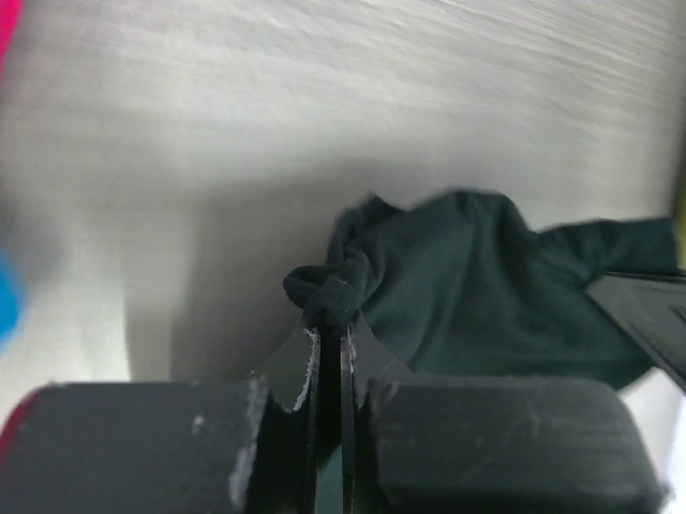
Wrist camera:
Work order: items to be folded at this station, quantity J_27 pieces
Depth of the table at (322, 107) from the viewer? I need it in cm. -> roughly 22.3 cm
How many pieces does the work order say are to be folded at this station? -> The work order says J_27 pieces are to be folded.
So how far away from us is the surface at (659, 65) in this picture? I need it in cm. -> roughly 37.5 cm
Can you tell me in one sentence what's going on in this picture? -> A gripper is pinching a crumpled dark green or black piece of cloth over a pale surface, with bits of pink and blue showing at the left edge.
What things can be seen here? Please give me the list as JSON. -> ["dark crumpled cloth", "gripper fingers", "pale surface", "pink object at the left edge", "blue object at the left edge", "grey object at the right edge"]
Compare the surface at (479, 21) with the surface at (276, 213): which one is closer to the camera? -> the surface at (276, 213)
How far from the camera would you say the surface at (181, 363) is? I need it in cm. -> roughly 21.5 cm
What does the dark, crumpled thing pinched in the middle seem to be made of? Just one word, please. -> Fabric
